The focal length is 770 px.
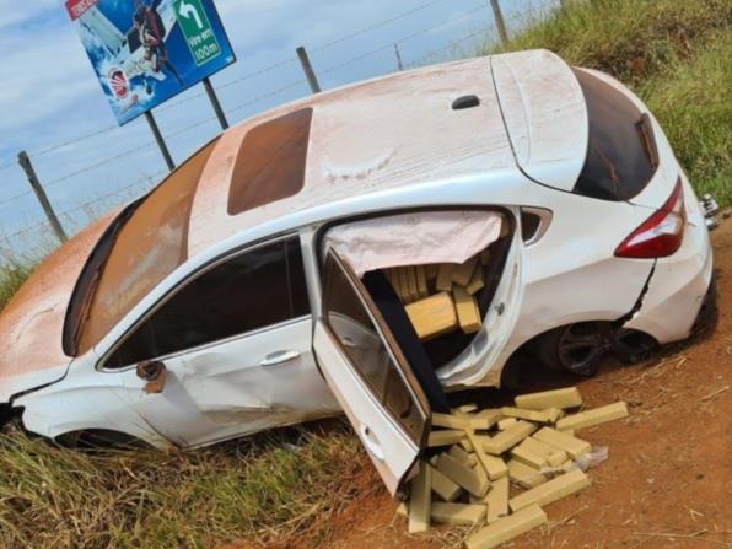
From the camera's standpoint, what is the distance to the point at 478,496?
11.4 ft

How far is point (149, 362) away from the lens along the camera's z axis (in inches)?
153

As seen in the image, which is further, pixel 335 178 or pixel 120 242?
pixel 120 242

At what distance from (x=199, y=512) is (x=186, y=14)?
5.82m

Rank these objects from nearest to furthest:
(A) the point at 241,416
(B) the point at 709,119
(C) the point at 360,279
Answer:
(C) the point at 360,279
(A) the point at 241,416
(B) the point at 709,119

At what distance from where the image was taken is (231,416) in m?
4.13

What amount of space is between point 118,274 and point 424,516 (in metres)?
2.10

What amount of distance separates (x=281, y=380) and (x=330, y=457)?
0.55m

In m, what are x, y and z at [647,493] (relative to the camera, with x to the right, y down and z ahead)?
(1.16, 0.90, 3.14)

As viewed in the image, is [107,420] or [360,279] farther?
[107,420]

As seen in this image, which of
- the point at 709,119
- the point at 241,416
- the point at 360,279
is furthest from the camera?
the point at 709,119

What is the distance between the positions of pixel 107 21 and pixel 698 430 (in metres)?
7.90

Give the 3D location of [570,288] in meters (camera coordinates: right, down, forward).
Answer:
(0.94, 0.06, 3.52)

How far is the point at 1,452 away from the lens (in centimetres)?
448

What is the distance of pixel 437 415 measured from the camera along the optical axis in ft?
12.3

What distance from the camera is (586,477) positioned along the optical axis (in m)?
3.32

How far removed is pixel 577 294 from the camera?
3537 millimetres

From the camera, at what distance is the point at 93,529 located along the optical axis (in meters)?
4.25

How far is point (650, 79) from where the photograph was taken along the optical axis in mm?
7982

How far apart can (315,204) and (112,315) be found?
4.24 ft

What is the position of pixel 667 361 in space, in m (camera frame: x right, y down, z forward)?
(1.53, 0.44, 3.90)

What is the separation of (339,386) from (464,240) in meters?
0.86

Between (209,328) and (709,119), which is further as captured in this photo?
(709,119)
